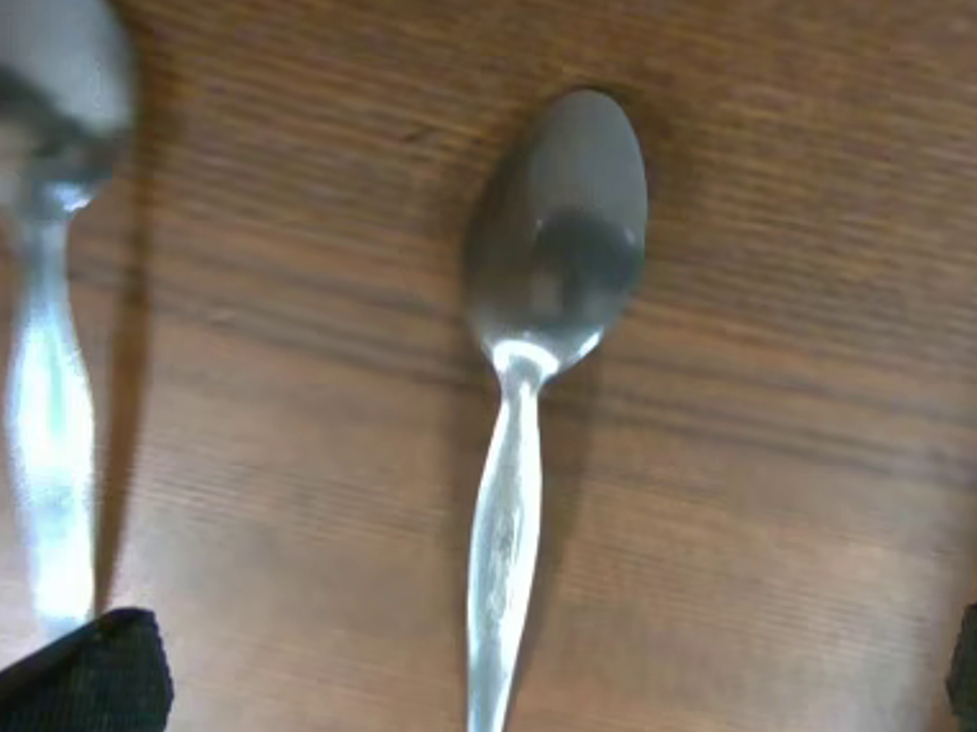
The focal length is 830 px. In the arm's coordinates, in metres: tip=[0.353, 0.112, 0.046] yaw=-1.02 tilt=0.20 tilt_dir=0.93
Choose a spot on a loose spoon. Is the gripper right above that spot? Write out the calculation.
Loose spoon: pixel (543, 354)
Where the gripper would land: (585, 460)
Gap right in the image ≈ -0.007 m
Gap up in the image ≈ 0.021 m
Image right, in the arm's axes = (cos(yaw), sin(yaw)) = (cos(-1.02), sin(-1.02)) = (0.523, -0.852)
Image up, in the arm's axes = (-sin(yaw), cos(yaw)) = (0.852, 0.523)
Move = gap right × image right + gap up × image up = -0.007 × (0.523, -0.852) + 0.021 × (0.852, 0.523) = (0.014, 0.017) m
Target = tip + move = (0.353, 0.112) + (0.014, 0.017) = (0.367, 0.129) m
Distance to move = √(0.014² + 0.017²) = 0.022 m
Lined up (within 0.02 m)? 0.022 ≥ 0.02, so no
